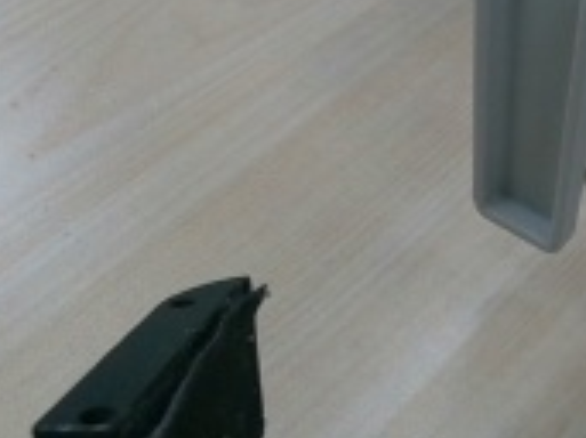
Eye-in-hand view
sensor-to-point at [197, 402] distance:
3 in
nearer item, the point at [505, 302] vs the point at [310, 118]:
the point at [505, 302]
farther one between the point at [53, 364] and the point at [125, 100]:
the point at [125, 100]
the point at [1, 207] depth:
9 in
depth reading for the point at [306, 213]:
8 in
